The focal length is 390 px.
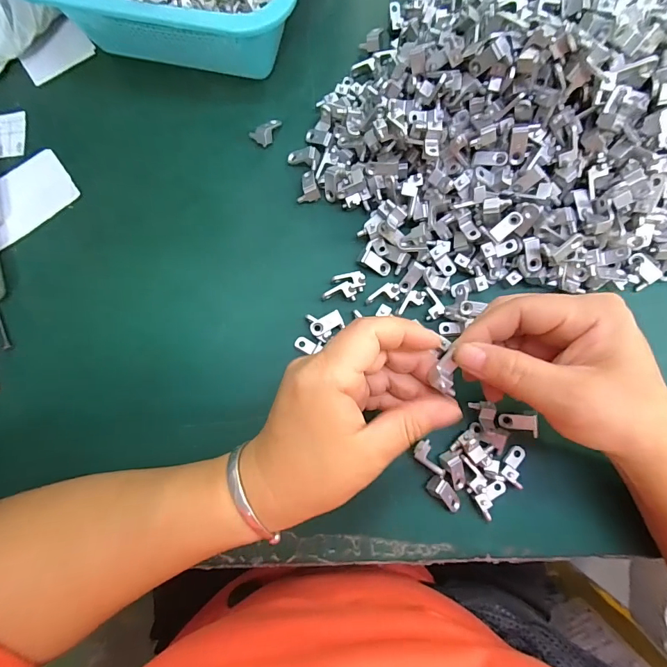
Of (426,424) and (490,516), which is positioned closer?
(426,424)

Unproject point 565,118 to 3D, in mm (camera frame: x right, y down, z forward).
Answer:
(144, -134, 240)

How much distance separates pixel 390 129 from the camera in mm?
263

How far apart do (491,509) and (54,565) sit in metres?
0.243

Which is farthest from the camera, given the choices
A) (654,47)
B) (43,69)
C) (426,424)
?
(43,69)

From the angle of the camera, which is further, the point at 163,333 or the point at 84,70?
the point at 84,70

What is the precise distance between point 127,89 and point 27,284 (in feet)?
0.575

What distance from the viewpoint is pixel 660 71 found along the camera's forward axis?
0.747 feet

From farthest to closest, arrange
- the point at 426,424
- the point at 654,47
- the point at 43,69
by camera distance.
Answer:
1. the point at 43,69
2. the point at 654,47
3. the point at 426,424

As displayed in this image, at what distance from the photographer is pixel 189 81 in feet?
1.019

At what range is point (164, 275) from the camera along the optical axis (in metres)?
0.282

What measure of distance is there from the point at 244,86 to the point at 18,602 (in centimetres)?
35.3

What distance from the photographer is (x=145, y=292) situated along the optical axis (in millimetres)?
281

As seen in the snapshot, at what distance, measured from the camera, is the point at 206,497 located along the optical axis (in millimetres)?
192

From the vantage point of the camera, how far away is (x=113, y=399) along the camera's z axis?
0.883 ft

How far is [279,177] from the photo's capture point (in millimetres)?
297

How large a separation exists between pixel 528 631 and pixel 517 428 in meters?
0.154

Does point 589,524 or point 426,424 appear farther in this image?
point 589,524

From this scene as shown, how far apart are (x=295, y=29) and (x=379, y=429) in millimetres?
323

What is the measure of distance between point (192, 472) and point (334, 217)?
0.198 metres

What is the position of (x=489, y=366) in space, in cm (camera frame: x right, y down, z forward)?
(7.8, 1.6, 19.2)

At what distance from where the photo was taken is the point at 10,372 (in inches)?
10.71

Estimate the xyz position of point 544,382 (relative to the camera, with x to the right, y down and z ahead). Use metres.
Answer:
(0.099, 0.023, 0.181)
